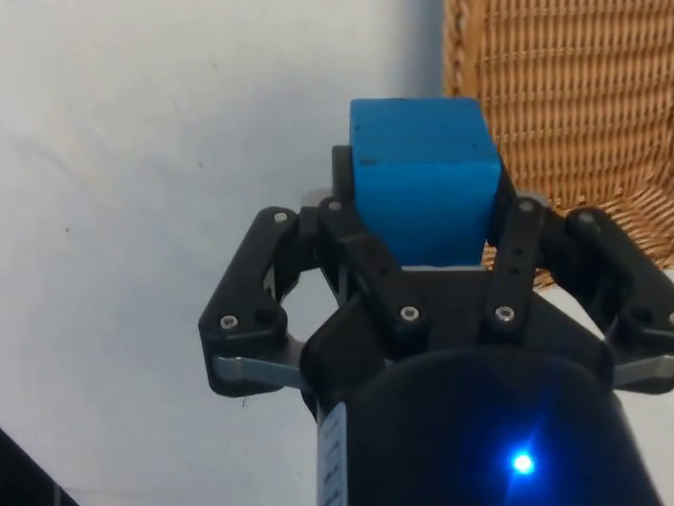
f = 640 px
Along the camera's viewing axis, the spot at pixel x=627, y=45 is 38.2 cm out.
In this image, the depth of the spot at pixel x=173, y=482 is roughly 66.4 cm.
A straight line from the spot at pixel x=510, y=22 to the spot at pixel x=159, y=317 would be 33.9 cm long.
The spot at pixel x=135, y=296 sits 50.5 cm from the camera.
